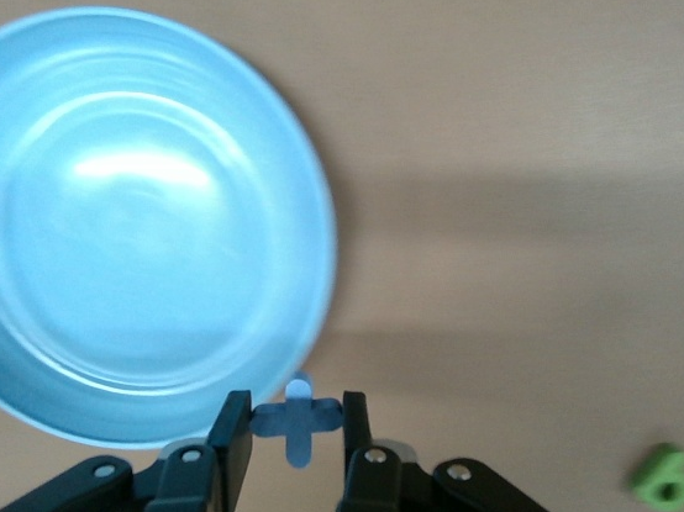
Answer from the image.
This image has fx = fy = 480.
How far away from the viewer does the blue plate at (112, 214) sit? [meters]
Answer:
Roughly 0.227 m.
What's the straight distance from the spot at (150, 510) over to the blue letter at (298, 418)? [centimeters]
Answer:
Roughly 6.4 cm.
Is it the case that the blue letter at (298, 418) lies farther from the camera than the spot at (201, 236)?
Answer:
No
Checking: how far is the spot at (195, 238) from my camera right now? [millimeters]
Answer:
229 mm or so.
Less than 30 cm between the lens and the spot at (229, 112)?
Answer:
Yes
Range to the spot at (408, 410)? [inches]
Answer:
9.8 in.
